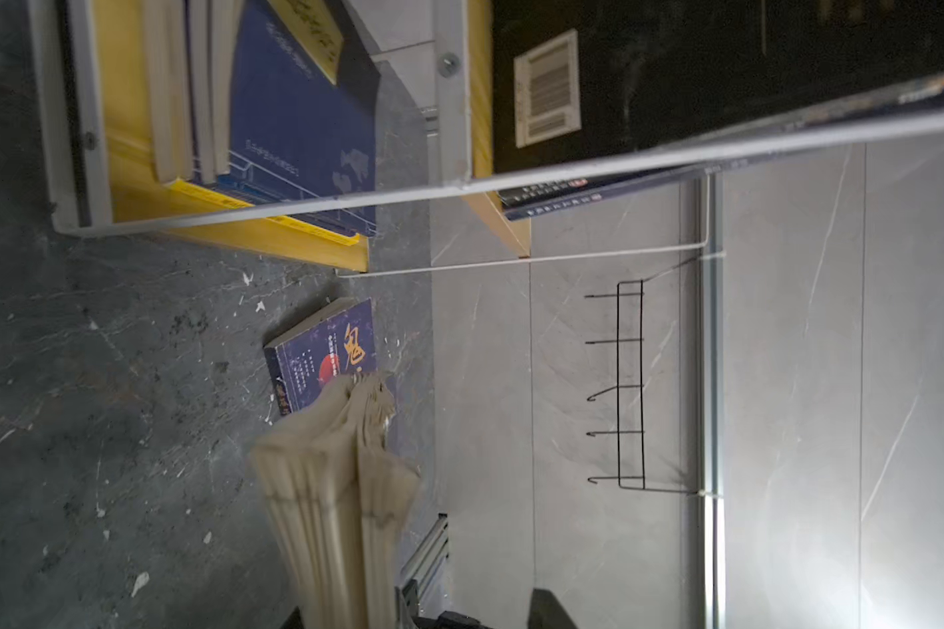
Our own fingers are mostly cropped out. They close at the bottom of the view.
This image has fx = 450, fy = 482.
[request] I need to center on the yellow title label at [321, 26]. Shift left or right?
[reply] Left
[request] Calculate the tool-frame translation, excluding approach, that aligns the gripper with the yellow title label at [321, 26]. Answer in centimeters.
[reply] Left 6.1 cm, up 14.2 cm
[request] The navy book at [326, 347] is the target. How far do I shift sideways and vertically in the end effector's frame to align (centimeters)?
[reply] Left 9.1 cm, down 9.0 cm
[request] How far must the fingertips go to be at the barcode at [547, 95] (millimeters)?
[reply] Roughly 202 mm
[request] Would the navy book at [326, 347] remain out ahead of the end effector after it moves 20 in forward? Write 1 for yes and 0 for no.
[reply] 0
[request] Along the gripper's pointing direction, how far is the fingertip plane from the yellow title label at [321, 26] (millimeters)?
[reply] Roughly 285 mm
